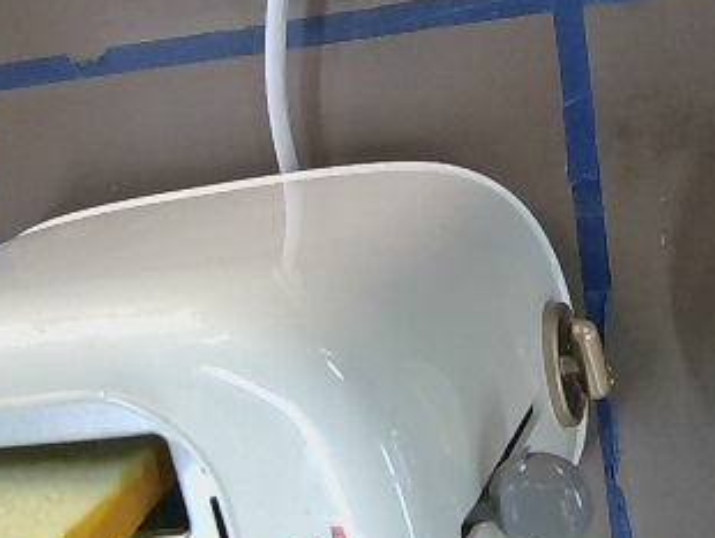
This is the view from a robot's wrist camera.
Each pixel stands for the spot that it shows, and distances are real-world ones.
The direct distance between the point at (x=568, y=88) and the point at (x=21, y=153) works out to 218 mm.
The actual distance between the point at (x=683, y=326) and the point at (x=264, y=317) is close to 178 mm.
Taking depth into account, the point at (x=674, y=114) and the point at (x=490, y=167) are 65 mm apart.
